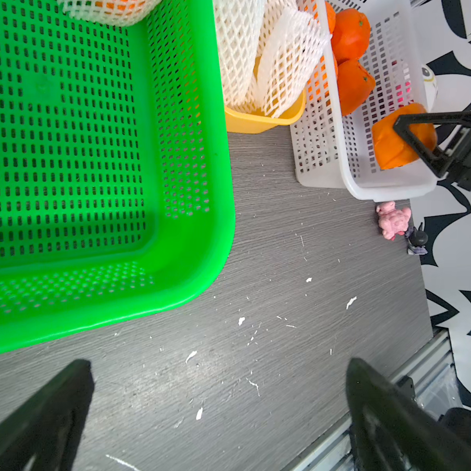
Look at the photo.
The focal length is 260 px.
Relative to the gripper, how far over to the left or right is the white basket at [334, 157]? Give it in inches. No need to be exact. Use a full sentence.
The sideways correction needed to align the end effector with the white basket at [334, 157] is 6 inches to the right.
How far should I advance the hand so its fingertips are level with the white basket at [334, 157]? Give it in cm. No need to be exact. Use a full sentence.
The forward offset of the white basket at [334, 157] from the gripper's fingertips along the gripper's pointing direction is 26 centimetres.
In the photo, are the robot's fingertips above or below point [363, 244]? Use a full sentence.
The robot's fingertips appear below point [363, 244] in the photo.
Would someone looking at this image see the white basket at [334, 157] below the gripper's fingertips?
No.
